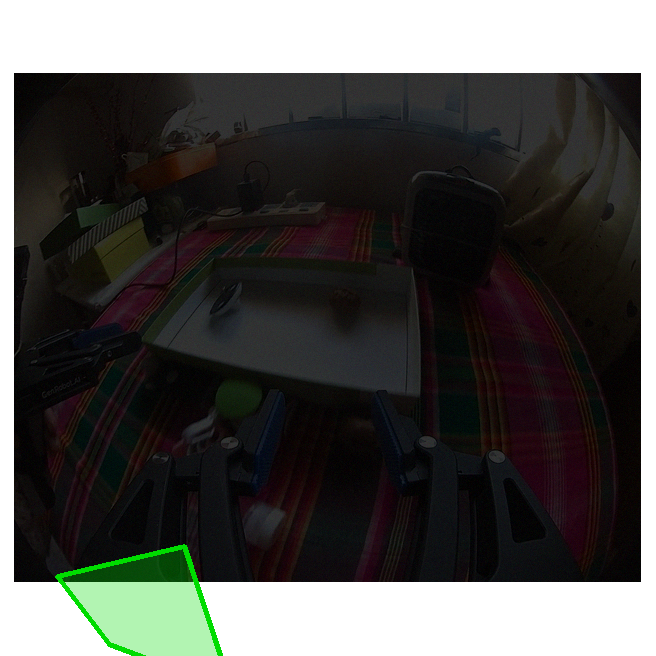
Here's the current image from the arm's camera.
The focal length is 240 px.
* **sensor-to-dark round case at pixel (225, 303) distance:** 22.8 cm
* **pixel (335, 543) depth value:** 10.4 cm
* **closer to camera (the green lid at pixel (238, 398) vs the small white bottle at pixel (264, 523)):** the small white bottle
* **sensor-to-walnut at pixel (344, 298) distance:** 21.7 cm
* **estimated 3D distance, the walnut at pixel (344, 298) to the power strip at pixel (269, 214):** 30.0 cm
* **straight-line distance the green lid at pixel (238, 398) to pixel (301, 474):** 6.4 cm
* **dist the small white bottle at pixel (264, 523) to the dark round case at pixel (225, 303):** 19.8 cm
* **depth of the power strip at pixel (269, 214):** 40.8 cm
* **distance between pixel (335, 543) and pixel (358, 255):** 32.0 cm
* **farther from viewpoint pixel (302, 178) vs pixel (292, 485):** pixel (302, 178)
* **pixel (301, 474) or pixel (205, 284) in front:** pixel (301, 474)
